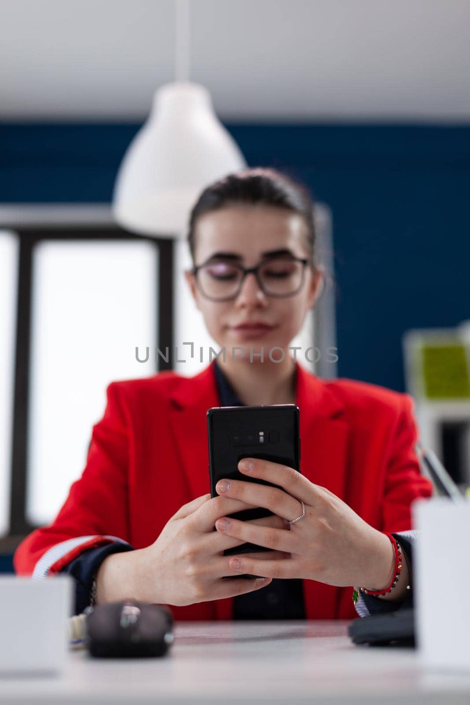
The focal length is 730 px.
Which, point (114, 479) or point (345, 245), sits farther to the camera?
point (345, 245)

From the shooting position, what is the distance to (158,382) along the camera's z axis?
1053 millimetres

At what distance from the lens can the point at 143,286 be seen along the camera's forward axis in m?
3.17

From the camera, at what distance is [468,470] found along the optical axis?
2701mm

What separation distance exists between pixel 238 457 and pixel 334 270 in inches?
93.5

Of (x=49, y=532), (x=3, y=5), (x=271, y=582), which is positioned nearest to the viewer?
(x=271, y=582)

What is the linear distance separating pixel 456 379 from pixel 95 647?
2.41m

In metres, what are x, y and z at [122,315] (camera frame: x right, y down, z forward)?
(-0.48, -0.16, 3.10)

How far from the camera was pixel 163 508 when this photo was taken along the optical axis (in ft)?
2.85

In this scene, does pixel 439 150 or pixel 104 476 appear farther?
pixel 439 150

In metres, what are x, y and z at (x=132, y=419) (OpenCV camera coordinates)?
(-0.14, 0.09, 0.98)

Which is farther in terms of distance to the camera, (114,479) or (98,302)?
(98,302)

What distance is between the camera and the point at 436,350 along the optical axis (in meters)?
2.78

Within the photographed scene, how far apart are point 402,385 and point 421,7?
1.43 m

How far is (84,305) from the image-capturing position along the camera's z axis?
308 cm

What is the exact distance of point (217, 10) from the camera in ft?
7.83

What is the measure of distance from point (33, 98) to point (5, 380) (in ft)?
3.79

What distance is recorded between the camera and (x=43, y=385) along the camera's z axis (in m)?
3.07

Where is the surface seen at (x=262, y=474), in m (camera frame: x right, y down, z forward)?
(0.02, 0.10, 0.60)

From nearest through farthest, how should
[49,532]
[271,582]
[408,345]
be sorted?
[271,582], [49,532], [408,345]

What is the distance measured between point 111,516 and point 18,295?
7.85 feet

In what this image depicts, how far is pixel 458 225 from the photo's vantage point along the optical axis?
3.19 meters

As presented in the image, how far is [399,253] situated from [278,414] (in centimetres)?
268
